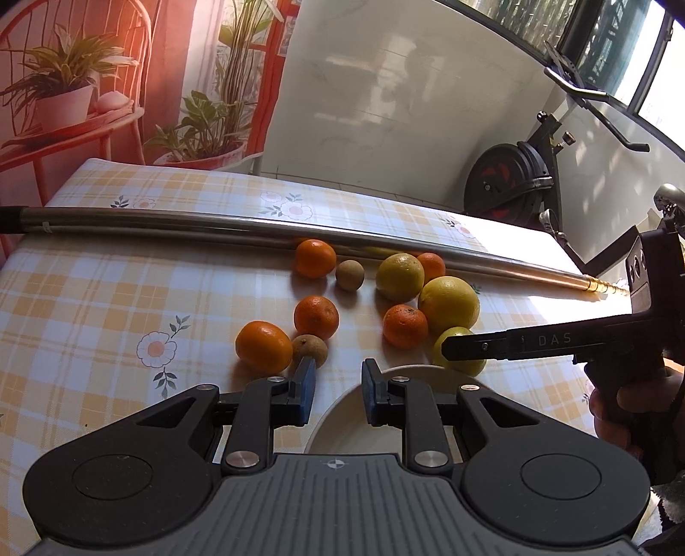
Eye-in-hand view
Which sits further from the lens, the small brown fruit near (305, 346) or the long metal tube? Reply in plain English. Between the long metal tube and the small brown fruit near (305, 346), the one lying at greater depth is the long metal tube.
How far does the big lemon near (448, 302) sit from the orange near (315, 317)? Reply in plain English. A straight line from the orange near (315, 317) to the big lemon near (448, 302) would be 118 millimetres long.
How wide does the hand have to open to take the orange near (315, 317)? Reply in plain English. The estimated width of the orange near (315, 317) is 35 millimetres.
